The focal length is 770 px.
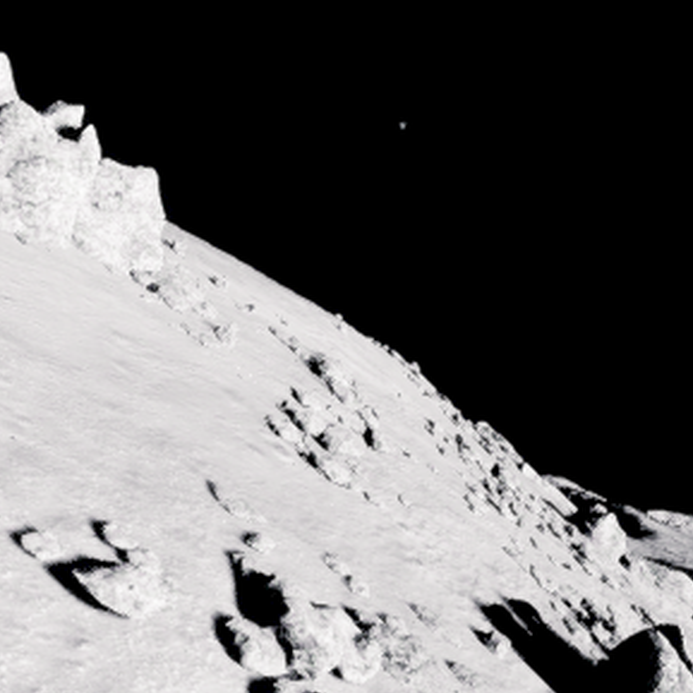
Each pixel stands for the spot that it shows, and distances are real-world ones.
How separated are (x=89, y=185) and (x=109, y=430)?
927cm

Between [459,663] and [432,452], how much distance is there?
15242mm

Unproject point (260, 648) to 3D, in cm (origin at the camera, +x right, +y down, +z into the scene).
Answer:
(-103, 396, 1074)

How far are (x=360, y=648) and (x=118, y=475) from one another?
4.65 metres

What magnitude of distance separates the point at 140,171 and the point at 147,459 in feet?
43.0

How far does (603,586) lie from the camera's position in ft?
102

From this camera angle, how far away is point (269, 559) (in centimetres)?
1352

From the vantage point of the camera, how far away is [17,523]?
1047cm

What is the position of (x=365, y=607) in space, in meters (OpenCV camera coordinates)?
(0.46, 4.60, 14.08)

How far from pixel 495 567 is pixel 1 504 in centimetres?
1427

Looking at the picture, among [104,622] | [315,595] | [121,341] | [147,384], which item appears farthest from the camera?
[121,341]

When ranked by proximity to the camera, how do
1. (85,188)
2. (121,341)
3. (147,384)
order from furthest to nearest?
(85,188) > (121,341) > (147,384)

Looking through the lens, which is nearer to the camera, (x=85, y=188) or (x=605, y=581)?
(x=85, y=188)

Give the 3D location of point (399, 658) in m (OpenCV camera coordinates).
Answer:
(0.96, 5.01, 12.81)

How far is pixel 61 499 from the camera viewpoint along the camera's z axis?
11389mm

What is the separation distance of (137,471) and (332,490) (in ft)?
19.1

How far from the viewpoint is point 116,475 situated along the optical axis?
42.4ft

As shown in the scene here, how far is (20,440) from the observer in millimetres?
12176

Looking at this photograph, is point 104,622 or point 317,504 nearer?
point 104,622

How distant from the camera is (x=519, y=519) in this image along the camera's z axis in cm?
2853

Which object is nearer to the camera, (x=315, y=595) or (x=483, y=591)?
(x=315, y=595)

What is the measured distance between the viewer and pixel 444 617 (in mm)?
15834

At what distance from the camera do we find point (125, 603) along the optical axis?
978 centimetres
